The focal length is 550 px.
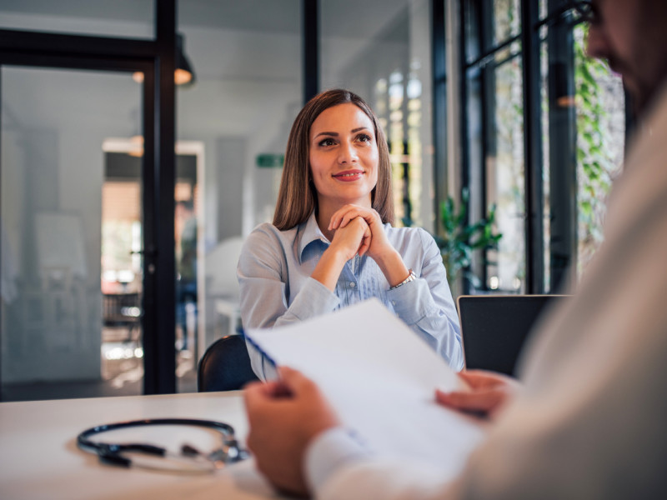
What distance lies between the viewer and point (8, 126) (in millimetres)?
3881

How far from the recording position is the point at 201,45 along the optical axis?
169 inches

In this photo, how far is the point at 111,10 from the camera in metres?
4.01

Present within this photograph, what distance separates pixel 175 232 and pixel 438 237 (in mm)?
2029

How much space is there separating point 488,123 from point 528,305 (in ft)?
10.8

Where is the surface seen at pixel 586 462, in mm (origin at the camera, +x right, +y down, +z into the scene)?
(150, 126, 329)

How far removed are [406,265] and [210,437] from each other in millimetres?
1023

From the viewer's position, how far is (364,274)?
1764mm

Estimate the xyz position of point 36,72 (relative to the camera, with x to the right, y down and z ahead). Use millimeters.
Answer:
(-2098, -1251, 3916)

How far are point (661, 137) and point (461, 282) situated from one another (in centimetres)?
441

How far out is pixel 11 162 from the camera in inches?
152

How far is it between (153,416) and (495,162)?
12.7 ft

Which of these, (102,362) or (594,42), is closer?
(594,42)

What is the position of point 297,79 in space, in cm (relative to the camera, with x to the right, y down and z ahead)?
(-29, -138, 450)

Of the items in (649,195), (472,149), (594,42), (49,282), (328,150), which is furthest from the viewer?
(472,149)

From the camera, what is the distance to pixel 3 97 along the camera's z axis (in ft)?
12.8

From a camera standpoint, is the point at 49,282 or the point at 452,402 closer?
the point at 452,402

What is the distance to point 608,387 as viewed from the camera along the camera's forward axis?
0.33 metres

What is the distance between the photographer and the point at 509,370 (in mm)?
1428

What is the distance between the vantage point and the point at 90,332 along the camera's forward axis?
13.0 ft

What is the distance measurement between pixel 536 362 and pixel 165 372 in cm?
394

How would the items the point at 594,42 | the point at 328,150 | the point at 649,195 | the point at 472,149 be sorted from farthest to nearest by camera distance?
the point at 472,149 → the point at 328,150 → the point at 594,42 → the point at 649,195
